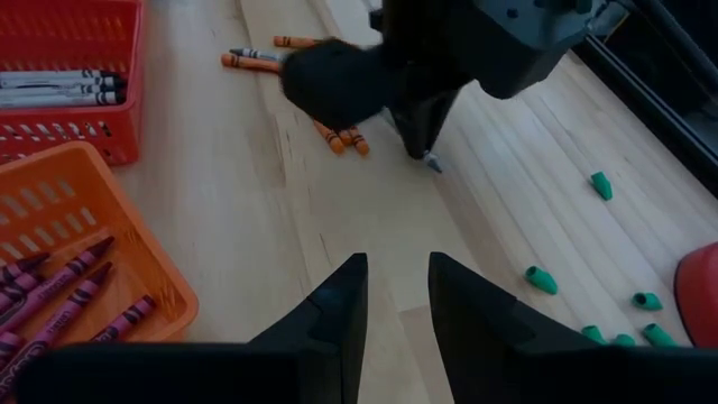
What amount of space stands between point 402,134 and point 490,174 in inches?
3.34

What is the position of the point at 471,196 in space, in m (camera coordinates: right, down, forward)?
(0.085, -0.005, 0.282)

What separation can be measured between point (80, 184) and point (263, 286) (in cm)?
10.9

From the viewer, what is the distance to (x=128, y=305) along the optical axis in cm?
19.0

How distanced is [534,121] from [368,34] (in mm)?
192

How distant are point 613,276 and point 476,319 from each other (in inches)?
9.96

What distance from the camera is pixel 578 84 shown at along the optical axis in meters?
0.410

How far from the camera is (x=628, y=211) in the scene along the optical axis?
0.306m

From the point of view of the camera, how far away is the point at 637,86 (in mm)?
396

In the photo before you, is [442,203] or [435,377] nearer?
[435,377]

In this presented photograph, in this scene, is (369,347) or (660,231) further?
(660,231)

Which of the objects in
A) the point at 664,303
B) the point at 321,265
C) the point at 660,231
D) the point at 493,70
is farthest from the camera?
the point at 660,231

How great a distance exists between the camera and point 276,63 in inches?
12.56

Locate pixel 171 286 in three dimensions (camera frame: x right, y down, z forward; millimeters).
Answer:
(-80, 35, 153)

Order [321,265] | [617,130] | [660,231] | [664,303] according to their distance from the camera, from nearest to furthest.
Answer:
1. [321,265]
2. [664,303]
3. [660,231]
4. [617,130]

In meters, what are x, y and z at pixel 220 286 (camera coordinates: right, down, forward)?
(-0.080, 0.047, 0.207)

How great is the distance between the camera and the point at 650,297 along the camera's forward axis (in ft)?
0.815

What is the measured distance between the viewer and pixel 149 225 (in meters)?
0.221

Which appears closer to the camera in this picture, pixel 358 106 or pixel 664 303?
pixel 358 106

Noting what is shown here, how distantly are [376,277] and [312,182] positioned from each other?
0.083 metres

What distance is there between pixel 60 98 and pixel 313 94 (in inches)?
7.80

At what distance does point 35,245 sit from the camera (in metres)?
0.191

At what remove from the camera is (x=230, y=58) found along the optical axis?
0.312 metres
